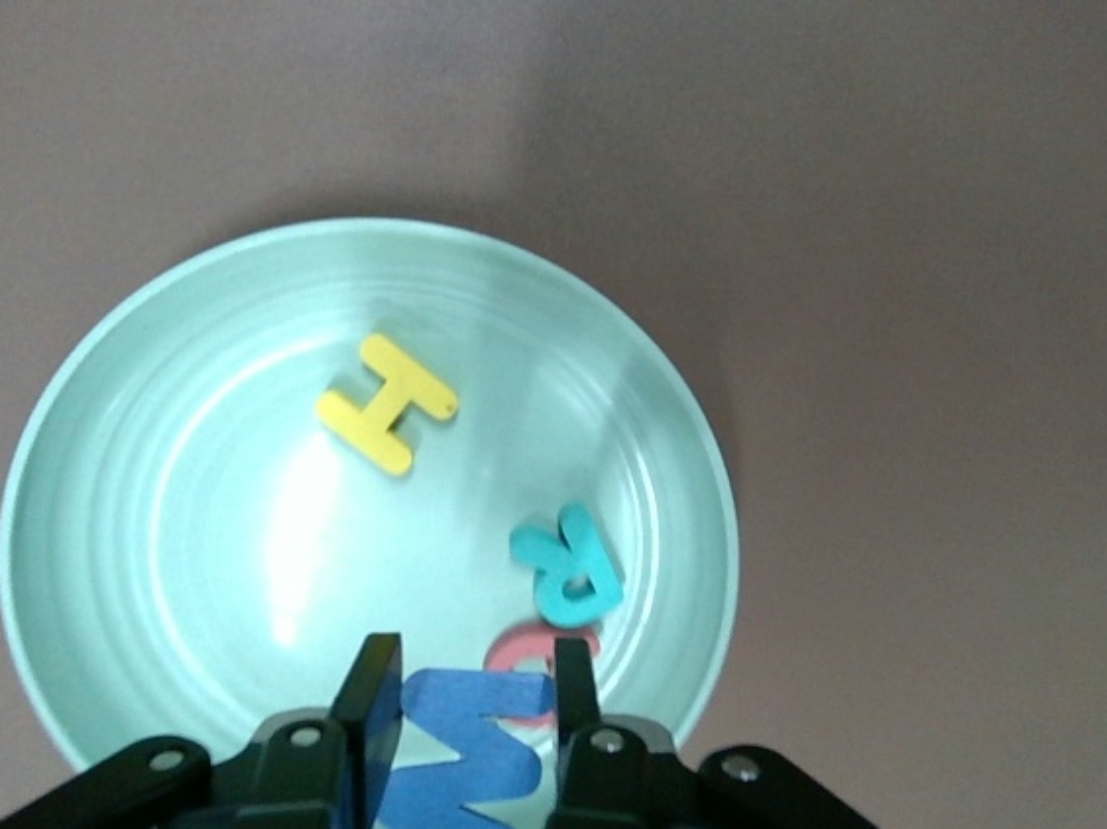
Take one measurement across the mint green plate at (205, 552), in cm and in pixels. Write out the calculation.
True size ≈ 18.8 cm
Opposite edges: (5, 502), (724, 471)
Size in pixels = √((724 − 5)² + (502 − 471)²) = 720 px
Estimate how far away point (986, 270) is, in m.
0.231
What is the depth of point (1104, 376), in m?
0.241
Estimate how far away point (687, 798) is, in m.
0.110
